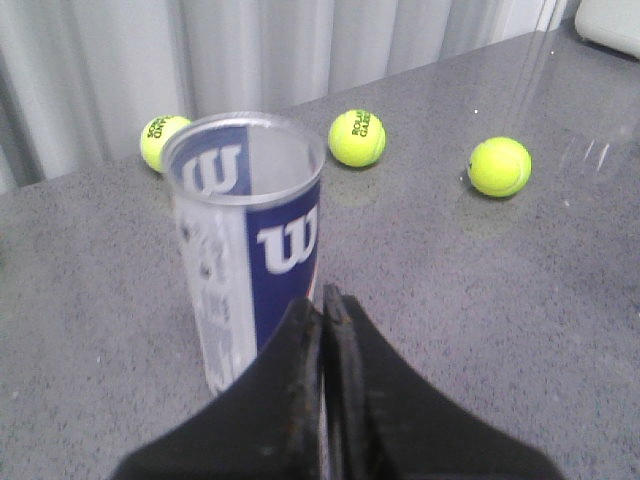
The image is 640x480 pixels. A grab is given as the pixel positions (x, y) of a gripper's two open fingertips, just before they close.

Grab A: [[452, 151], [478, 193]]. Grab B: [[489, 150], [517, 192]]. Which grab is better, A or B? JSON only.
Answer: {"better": "B", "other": "misses"}

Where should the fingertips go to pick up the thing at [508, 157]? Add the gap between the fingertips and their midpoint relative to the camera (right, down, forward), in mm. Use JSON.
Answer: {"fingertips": [[461, 154], [540, 180]], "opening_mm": 88, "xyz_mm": [198, -56, 545]}

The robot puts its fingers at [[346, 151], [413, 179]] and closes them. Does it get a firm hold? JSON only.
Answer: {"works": false, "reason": "finger_hits_object"}

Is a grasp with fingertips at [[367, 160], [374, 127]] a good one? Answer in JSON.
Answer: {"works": true}

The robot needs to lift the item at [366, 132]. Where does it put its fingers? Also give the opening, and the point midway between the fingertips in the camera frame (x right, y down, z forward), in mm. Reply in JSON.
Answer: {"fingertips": [[321, 138], [391, 144]], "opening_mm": 82, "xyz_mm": [41, -89, 572]}

